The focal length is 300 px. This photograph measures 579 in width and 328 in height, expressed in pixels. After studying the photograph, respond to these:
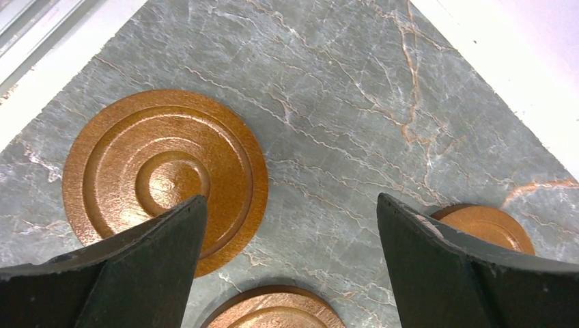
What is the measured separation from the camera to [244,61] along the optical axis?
0.18 metres

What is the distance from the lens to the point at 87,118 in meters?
0.17

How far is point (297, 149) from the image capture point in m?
0.19

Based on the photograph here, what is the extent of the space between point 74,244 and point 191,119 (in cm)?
9.7

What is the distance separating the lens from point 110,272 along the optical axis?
0.234ft

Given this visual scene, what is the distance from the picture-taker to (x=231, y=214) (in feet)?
0.58

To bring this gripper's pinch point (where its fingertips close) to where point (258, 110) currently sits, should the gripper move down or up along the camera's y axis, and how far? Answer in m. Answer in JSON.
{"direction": "up", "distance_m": 0.053}

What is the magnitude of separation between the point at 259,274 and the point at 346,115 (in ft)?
0.39

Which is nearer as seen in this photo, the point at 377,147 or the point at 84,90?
the point at 84,90

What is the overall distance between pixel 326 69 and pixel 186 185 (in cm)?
11.5

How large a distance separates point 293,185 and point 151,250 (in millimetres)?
111

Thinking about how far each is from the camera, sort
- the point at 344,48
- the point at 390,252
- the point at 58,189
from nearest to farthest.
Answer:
the point at 390,252 → the point at 58,189 → the point at 344,48

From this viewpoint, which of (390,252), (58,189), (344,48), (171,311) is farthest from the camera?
(344,48)

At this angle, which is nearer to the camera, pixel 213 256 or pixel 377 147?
pixel 213 256

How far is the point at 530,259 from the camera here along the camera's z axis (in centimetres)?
7.2

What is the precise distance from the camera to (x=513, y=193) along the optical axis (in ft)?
0.75

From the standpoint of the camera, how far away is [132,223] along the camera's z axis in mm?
163

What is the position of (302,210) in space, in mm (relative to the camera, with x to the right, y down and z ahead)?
(5, 30, 194)

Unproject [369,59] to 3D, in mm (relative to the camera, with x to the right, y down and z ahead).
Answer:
(52, -72, 201)

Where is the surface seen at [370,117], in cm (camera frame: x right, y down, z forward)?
(5.2, -3.2, 20.2)

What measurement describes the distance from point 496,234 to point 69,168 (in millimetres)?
276

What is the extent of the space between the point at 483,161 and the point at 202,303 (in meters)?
0.22

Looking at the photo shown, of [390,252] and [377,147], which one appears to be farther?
[377,147]

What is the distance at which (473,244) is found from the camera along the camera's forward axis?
3.33 inches

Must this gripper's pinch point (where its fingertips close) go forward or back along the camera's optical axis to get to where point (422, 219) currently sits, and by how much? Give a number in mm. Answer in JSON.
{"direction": "back", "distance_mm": 43}

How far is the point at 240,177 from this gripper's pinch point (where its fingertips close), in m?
0.04

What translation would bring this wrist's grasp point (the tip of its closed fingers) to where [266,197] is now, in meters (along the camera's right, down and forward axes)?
(-0.015, 0.001, 0.032)
